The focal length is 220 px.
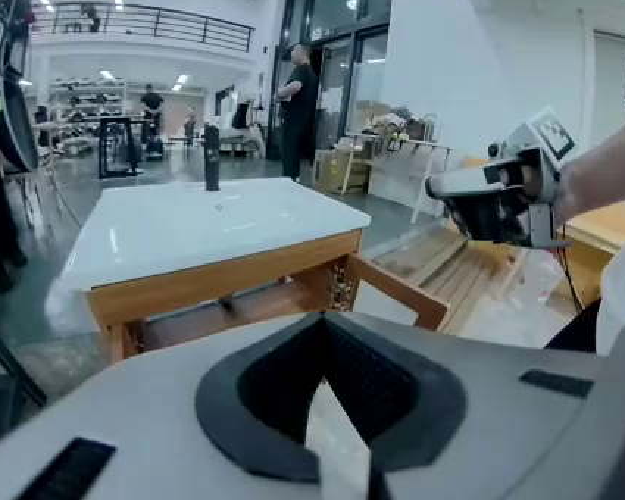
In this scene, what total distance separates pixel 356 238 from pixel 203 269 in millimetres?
352

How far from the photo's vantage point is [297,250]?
428mm

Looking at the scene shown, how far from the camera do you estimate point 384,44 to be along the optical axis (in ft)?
7.63

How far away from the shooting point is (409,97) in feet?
6.70

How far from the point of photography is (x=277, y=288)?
0.79m

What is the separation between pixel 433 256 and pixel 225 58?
5.82 meters

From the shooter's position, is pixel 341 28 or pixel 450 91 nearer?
pixel 450 91

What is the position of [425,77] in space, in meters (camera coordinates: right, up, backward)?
(1.272, 1.861, -1.819)

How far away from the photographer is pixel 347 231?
0.50m

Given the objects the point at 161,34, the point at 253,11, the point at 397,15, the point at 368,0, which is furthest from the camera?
the point at 253,11

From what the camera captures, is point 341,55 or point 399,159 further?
point 341,55

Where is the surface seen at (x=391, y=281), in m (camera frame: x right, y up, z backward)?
(0.176, -0.074, -0.488)

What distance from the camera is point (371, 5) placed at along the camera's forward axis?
214.0 centimetres

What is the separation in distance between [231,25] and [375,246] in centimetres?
599.7

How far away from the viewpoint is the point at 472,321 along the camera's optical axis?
1.24 meters

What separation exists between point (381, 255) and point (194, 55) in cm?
562.3

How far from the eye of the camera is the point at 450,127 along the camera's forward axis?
184.4cm

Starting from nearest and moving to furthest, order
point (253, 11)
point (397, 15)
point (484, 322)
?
point (484, 322) → point (397, 15) → point (253, 11)

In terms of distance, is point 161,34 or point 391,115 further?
point 161,34

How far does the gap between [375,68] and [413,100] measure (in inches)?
44.73

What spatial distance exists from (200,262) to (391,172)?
242.9 centimetres

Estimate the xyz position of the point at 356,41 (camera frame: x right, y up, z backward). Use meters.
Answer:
(0.704, 3.257, -2.533)

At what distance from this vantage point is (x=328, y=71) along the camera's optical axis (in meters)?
3.14
